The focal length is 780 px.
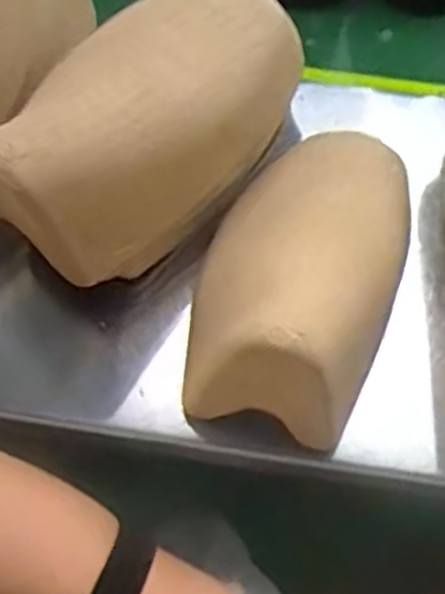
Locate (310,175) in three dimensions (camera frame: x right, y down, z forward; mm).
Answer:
(47, -65, 412)

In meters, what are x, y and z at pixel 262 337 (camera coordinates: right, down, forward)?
(0.017, 0.017, 0.326)

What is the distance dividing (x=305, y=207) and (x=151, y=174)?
0.08 metres

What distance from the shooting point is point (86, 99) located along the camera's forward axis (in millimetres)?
353

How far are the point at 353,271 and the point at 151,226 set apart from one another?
104 mm

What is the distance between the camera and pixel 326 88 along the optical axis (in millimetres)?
499

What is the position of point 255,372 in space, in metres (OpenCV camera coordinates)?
(0.015, 0.033, 0.344)

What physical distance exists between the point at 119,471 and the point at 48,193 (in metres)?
0.26

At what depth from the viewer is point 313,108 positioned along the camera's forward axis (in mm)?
496

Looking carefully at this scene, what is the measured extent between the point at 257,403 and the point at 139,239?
0.336ft

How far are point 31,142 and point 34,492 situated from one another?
6.37 inches

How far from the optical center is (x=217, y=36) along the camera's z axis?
1.246 feet

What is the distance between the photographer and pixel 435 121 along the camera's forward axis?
0.51 meters

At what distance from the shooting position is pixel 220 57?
38.1 cm

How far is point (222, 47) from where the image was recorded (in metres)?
0.38

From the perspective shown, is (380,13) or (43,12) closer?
(43,12)

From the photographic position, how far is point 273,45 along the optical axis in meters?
0.39

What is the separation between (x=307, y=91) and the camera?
0.49 metres

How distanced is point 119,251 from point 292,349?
0.11 m
